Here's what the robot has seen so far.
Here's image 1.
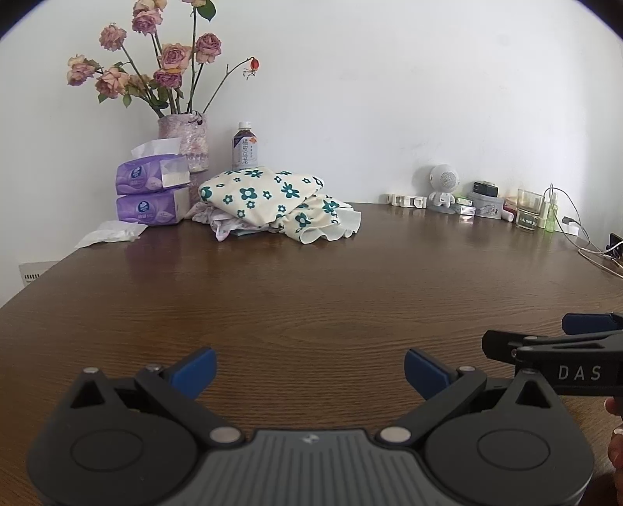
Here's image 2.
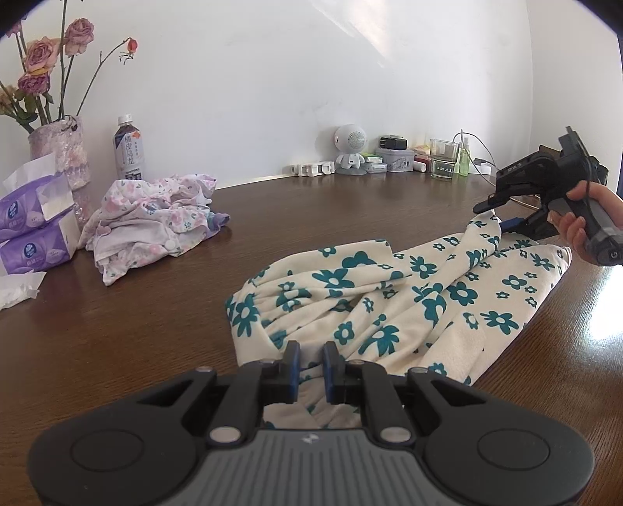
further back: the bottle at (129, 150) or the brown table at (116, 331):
bottle
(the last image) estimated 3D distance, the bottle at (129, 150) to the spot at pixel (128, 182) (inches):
7.8
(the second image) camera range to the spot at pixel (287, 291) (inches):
7.8
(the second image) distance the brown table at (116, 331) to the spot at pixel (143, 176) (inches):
16.5
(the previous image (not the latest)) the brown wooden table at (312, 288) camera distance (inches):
11.6
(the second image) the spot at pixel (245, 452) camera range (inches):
2.0
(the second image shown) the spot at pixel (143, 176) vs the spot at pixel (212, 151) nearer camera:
spot at pixel (143, 176)
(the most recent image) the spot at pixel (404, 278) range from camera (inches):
8.8
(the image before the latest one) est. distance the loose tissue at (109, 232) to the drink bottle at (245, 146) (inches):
14.5
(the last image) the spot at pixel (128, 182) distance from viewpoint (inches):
12.8
